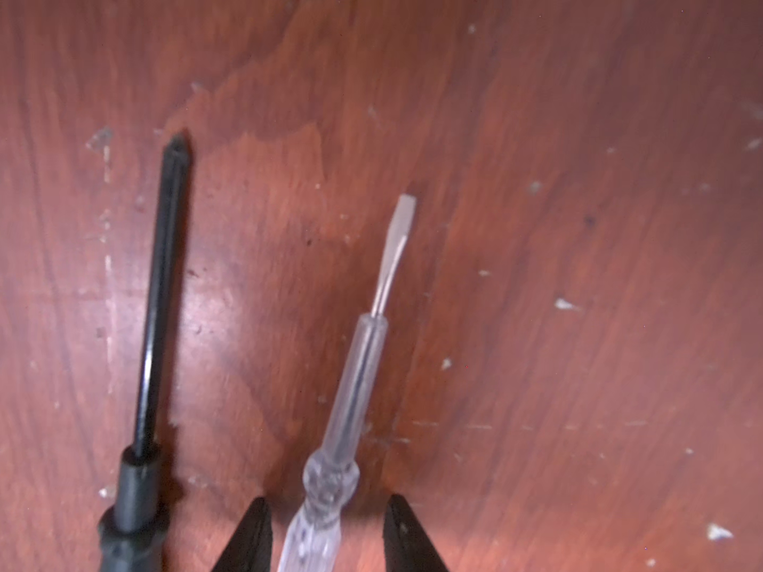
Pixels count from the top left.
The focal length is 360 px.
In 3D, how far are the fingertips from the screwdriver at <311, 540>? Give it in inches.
0.3 in
